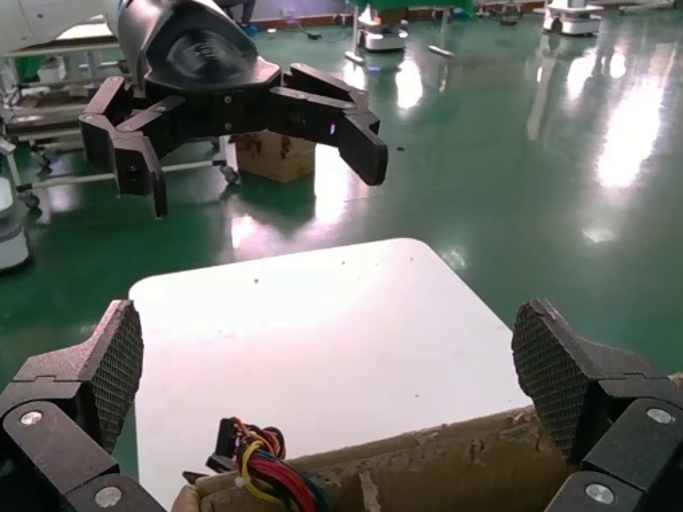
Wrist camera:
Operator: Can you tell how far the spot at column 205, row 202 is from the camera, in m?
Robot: 2.982 m.
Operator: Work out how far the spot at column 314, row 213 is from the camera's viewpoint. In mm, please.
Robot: 2879 mm.
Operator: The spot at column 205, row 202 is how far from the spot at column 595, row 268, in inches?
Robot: 72.2 in.
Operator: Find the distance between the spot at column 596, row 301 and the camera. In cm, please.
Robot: 225.4 cm.
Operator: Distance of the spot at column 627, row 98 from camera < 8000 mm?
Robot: Yes.
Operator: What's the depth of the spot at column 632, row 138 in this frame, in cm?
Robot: 375.0 cm.
